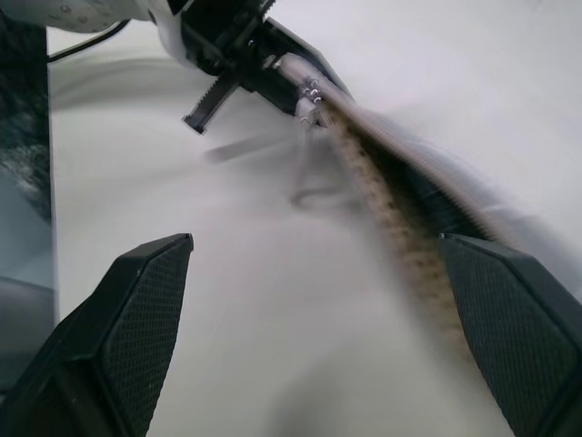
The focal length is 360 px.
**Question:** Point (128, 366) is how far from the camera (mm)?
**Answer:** 63 mm

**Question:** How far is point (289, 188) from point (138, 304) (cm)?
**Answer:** 15.9 cm

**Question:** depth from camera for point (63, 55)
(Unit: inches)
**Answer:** 11.5 in

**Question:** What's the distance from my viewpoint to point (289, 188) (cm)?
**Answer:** 21.9 cm

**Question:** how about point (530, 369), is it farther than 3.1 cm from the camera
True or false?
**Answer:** True

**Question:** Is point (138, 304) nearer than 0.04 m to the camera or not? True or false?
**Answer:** False

